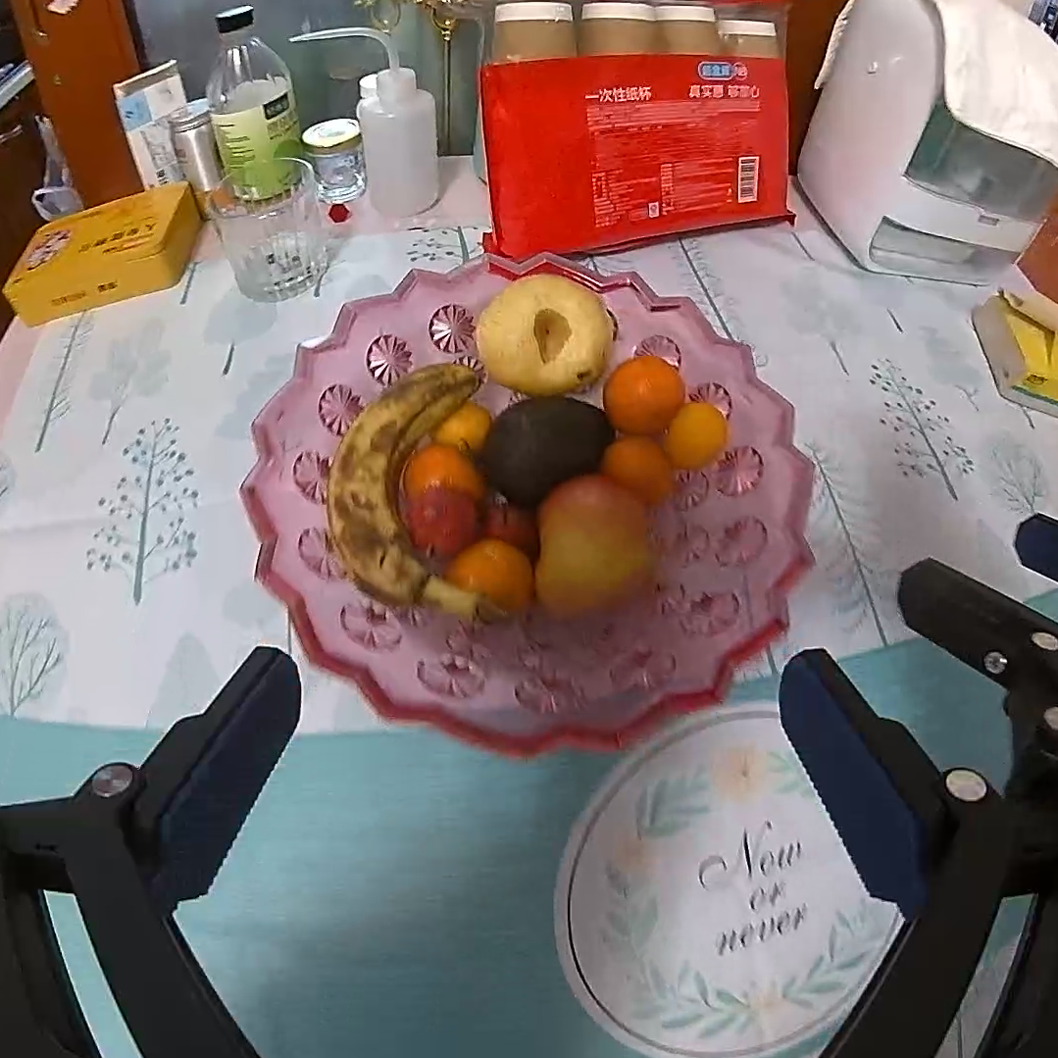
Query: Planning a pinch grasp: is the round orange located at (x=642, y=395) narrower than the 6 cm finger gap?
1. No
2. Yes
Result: 2.
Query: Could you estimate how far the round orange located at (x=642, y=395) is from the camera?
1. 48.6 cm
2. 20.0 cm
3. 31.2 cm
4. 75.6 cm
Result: 3.
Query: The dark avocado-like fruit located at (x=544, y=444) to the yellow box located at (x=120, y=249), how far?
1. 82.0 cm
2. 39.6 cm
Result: 2.
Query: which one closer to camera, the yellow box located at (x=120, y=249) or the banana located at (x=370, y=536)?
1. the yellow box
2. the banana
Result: 2.
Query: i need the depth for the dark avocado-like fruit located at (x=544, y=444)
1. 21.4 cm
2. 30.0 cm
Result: 2.
